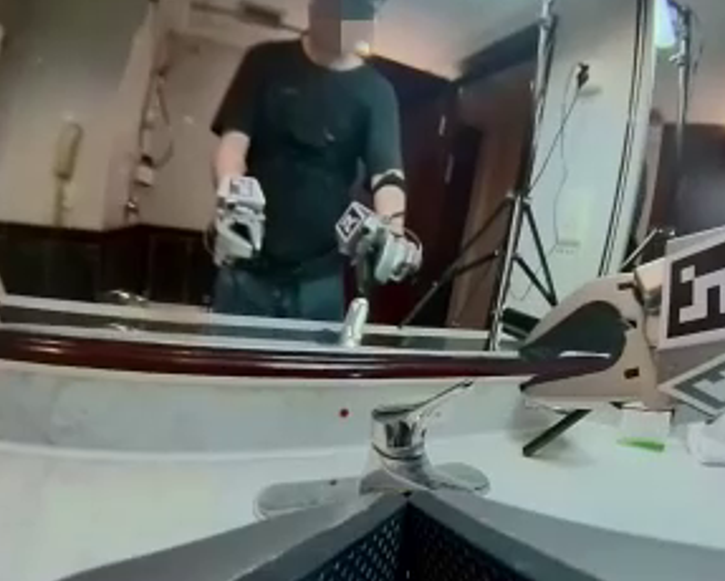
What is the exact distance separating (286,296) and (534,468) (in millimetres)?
815

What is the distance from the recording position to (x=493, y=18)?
1566 millimetres

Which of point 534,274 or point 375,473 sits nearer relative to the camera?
point 375,473

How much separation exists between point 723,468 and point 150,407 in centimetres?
85.8

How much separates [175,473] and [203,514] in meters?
0.067

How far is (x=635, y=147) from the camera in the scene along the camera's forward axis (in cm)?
78.8

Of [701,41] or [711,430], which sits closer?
[711,430]

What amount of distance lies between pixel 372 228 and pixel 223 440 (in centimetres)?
47.7

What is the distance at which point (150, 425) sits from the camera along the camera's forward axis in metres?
0.374

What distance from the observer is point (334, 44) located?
3.132ft

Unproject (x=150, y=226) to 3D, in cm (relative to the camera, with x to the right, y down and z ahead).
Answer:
(-115.0, -35.0, 194.9)

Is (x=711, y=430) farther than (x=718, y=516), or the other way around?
(x=711, y=430)

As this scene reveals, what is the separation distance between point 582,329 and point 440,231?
194.0cm

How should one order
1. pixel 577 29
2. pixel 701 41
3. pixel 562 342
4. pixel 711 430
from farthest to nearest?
pixel 577 29 → pixel 701 41 → pixel 711 430 → pixel 562 342

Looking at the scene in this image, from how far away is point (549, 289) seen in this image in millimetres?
893

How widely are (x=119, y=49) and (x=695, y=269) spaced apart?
79.07 inches

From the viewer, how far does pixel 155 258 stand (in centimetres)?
199.8

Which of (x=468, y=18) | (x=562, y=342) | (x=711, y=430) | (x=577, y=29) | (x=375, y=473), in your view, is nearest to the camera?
(x=562, y=342)

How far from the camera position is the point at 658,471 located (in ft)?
1.474

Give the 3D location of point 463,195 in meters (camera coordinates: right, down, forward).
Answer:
(0.578, -0.555, 2.121)

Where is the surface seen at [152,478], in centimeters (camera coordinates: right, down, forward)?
(-21.8, 19.0, 34.6)

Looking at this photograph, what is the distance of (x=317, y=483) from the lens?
1.269 feet

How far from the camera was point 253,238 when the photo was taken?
76.0 cm
